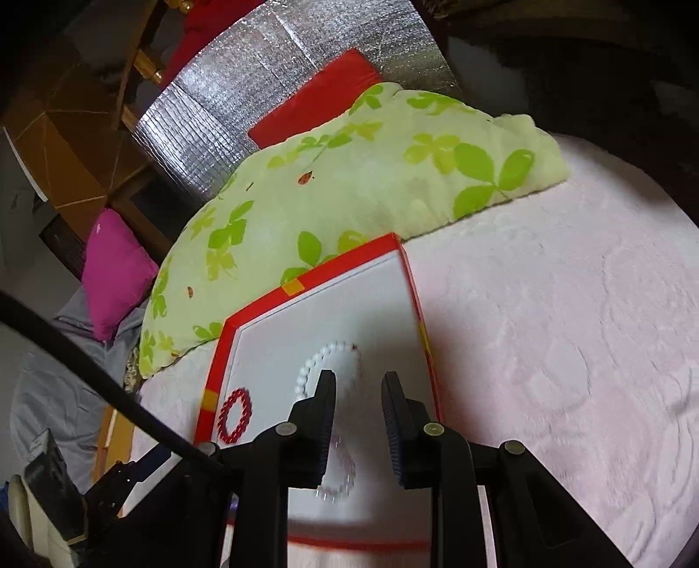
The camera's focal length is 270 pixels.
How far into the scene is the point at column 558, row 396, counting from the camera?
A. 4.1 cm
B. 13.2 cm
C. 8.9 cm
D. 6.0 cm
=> B. 13.2 cm
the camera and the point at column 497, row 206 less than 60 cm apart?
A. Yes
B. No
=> A. Yes
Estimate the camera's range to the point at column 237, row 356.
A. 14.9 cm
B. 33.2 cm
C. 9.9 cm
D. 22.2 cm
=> B. 33.2 cm
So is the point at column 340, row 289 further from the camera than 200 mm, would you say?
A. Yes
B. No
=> A. Yes
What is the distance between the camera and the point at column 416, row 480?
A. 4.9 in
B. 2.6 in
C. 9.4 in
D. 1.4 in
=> B. 2.6 in
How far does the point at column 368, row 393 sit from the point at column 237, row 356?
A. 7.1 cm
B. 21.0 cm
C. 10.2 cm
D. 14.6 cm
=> B. 21.0 cm
